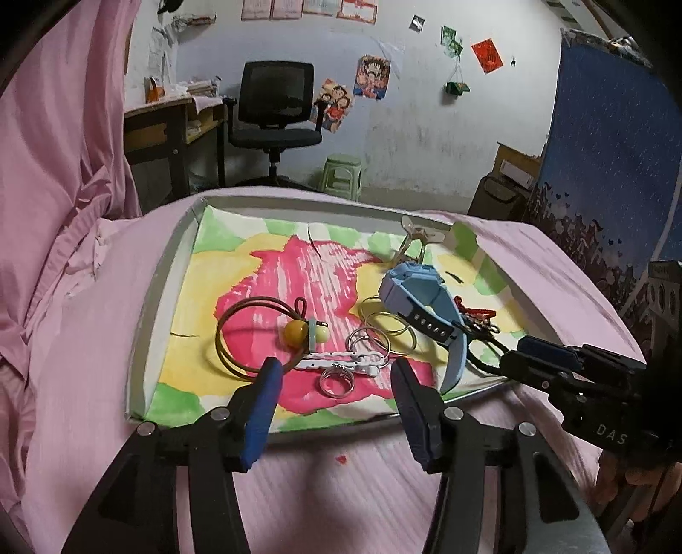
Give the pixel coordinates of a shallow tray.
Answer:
(164, 272)

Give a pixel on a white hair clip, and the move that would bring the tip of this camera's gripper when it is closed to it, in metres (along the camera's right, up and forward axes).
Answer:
(336, 362), offset (0.000, -0.007, 0.032)

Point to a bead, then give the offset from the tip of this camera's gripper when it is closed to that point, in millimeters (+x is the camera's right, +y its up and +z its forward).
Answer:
[296, 334], offset (-25, 12, 31)

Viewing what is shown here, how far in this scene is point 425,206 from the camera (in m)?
2.137

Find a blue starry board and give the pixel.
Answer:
(605, 170)

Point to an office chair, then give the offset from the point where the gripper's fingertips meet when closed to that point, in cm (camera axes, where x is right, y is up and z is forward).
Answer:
(275, 114), offset (-38.5, 117.1, 118.5)

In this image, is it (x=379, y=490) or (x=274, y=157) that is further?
(x=274, y=157)

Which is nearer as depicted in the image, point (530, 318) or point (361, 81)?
point (530, 318)

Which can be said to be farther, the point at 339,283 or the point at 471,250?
the point at 471,250

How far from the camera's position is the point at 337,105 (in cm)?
152.3

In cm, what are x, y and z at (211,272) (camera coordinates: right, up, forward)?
(-10.6, 2.1, 20.4)

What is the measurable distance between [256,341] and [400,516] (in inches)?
5.50

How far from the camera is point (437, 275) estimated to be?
0.200 meters

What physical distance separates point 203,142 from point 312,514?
200.0 centimetres

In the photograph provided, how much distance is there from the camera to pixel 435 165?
203.6 centimetres

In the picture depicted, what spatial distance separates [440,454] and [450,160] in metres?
2.575

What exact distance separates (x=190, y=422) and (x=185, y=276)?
13.4cm

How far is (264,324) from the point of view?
18.0 centimetres

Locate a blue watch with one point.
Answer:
(426, 298)

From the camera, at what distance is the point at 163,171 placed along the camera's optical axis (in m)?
1.251

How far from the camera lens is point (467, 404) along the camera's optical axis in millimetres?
162

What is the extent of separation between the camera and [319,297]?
212mm

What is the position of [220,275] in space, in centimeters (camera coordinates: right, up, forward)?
(-9.8, 1.9, 20.6)
